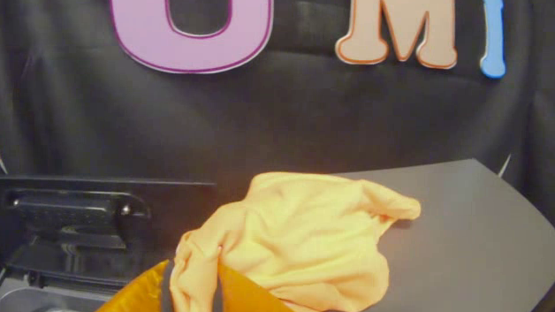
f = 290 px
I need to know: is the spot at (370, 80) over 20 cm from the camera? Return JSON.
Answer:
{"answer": true}
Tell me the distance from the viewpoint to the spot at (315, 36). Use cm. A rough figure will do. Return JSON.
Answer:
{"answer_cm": 45}
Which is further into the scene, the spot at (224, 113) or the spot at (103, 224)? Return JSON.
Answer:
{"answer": "spot at (224, 113)"}
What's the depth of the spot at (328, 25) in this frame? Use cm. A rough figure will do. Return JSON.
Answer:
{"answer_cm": 44}
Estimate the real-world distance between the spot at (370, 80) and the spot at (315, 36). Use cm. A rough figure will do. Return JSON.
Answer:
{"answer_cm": 15}
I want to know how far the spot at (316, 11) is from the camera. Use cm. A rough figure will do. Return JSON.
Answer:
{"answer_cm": 43}
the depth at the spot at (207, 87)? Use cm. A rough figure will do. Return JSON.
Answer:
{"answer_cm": 46}
